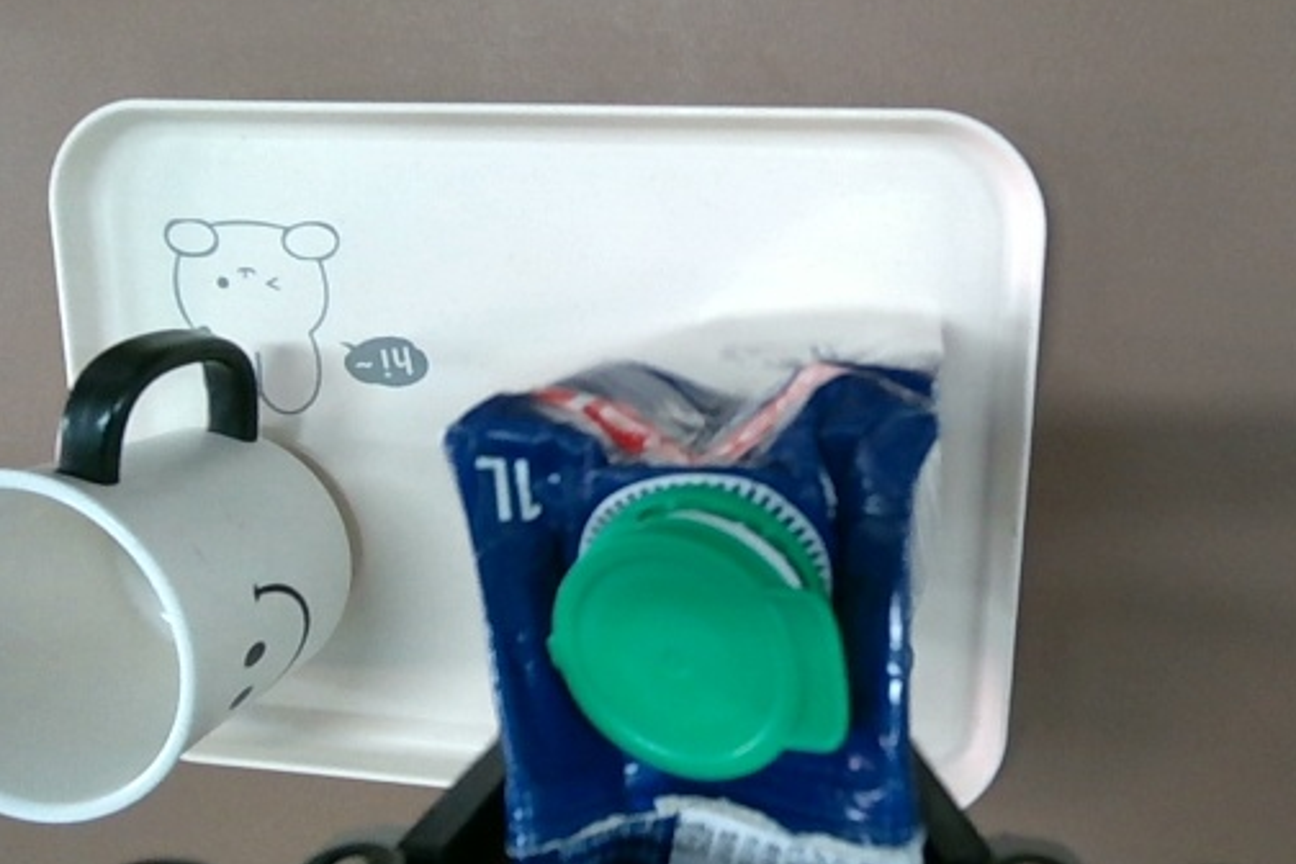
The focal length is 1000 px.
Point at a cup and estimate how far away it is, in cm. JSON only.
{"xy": [117, 654], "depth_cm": 30.1}
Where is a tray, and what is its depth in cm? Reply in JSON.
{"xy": [459, 255], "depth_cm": 31.4}
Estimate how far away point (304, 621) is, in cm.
29.9
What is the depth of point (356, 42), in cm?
30.9
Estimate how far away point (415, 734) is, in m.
0.346
